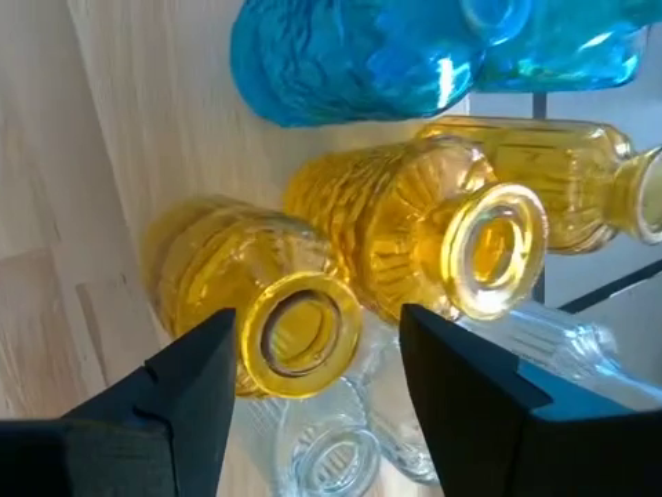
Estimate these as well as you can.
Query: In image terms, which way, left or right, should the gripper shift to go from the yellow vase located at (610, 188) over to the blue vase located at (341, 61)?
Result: left
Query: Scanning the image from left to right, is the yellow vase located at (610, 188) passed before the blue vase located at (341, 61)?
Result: no
